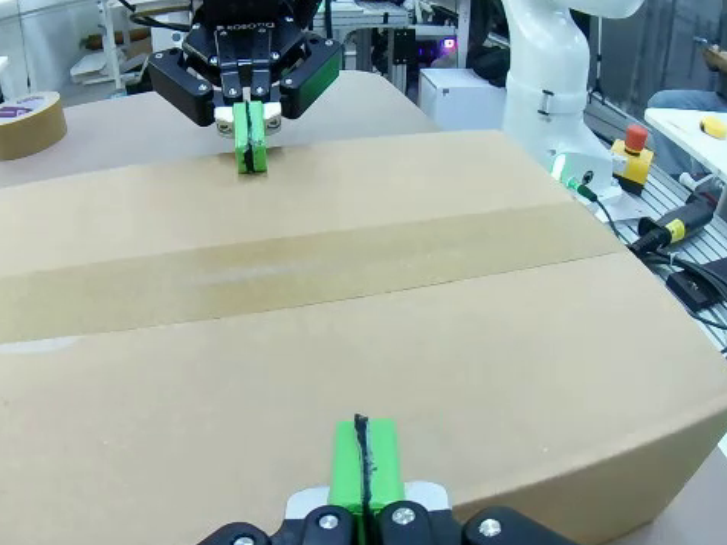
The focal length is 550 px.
(1) Give me the depth of the point at (344, 411). [centimetres]
Solution: 16.9 centimetres
(2) Please tell me the depth of the point at (12, 248) as seen from the camera. [centimetres]
Solution: 24.2 centimetres
(3) the point at (145, 390) vs the point at (42, 60), which is further away
Solution: the point at (42, 60)
(4) Depth to the point at (365, 80), please. [centimetres]
Solution: 76.2 centimetres
(5) Depth estimate for the point at (480, 22), please. [centimetres]
Solution: 234.0 centimetres
(6) For this image, determine the depth of the point at (509, 185). [centimetres]
Solution: 30.6 centimetres
(7) Estimate the true distance between the point at (12, 248) and the point at (145, 390). [centimetres]
Solution: 13.3 centimetres
